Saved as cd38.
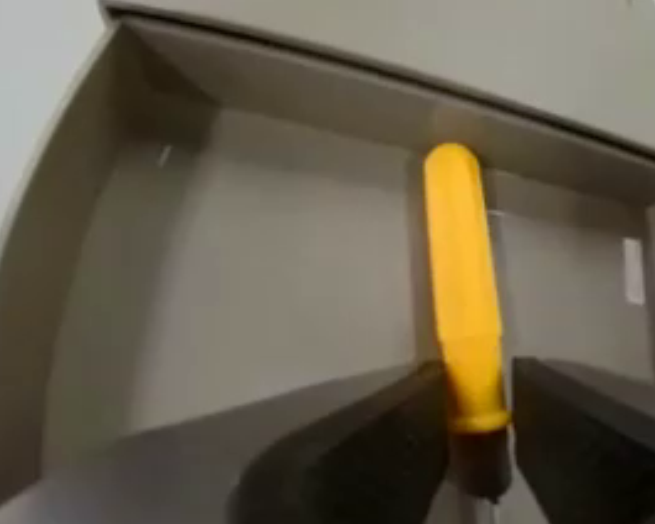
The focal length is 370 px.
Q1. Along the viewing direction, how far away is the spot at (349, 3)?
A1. About 3.9 inches

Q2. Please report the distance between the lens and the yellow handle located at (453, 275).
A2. About 4.4 inches

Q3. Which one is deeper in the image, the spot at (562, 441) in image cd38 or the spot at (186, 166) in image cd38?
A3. The spot at (186, 166) in image cd38

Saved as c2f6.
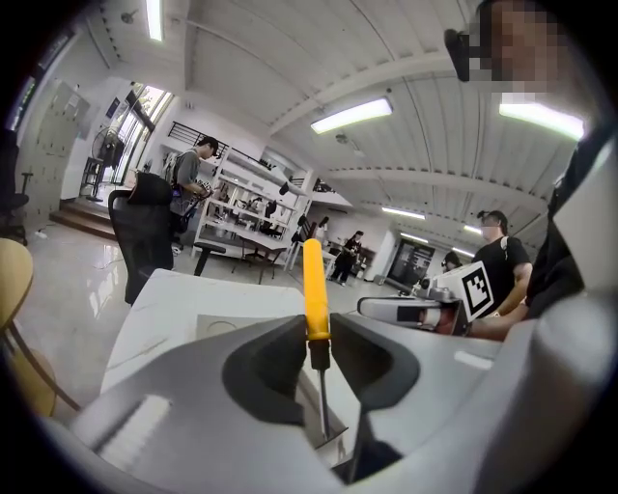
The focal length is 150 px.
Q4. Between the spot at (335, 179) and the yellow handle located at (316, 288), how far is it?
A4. About 176.6 inches

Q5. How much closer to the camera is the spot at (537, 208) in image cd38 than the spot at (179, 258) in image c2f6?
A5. 63.1 inches

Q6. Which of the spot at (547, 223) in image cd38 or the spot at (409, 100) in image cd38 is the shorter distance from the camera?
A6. The spot at (409, 100) in image cd38

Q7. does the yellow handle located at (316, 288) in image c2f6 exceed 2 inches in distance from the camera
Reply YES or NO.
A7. YES

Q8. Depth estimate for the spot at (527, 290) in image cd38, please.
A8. About 4.9 inches

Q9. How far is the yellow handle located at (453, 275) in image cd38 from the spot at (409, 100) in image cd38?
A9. About 2.2 inches

